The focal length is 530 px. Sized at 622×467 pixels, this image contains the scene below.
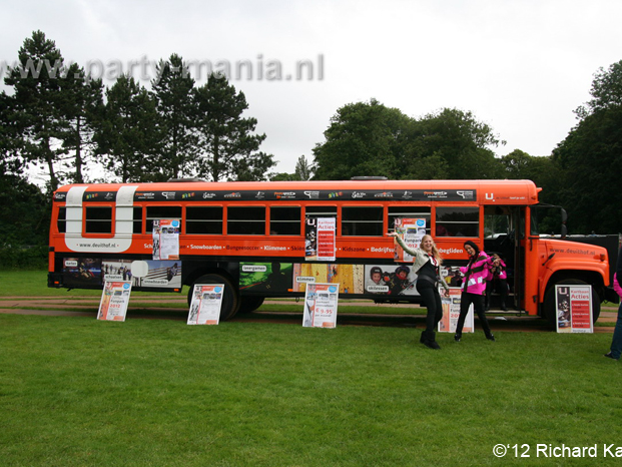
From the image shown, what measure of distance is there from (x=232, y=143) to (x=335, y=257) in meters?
36.1

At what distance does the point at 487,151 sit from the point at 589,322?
51.6 m

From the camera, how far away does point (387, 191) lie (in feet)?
37.5

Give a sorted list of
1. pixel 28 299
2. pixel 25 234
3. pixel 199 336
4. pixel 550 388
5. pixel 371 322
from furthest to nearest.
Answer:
pixel 25 234 → pixel 28 299 → pixel 371 322 → pixel 199 336 → pixel 550 388

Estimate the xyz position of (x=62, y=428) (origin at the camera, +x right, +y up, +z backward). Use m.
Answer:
(-2.33, -1.83, -5.00)

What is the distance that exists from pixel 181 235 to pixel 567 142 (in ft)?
172

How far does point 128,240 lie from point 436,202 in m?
7.20

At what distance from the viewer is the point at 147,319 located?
12.5 m

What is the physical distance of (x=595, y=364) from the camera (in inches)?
297

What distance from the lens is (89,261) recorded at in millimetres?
12756

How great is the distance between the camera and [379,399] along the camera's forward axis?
583cm

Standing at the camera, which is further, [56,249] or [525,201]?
[56,249]

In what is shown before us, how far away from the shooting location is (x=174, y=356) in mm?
8099

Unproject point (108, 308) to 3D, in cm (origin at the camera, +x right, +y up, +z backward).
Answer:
(-460, -170, -1206)

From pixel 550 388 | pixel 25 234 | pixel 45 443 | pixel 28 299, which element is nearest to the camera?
pixel 45 443

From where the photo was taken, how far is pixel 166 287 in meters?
12.4

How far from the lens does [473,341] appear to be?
932cm

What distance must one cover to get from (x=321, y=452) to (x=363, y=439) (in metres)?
0.47

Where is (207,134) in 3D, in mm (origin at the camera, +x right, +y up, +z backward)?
(-8843, 8469, -45319)

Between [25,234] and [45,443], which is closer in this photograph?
[45,443]

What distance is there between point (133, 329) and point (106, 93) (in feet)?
119

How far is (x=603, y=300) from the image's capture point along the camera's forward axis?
1122 centimetres
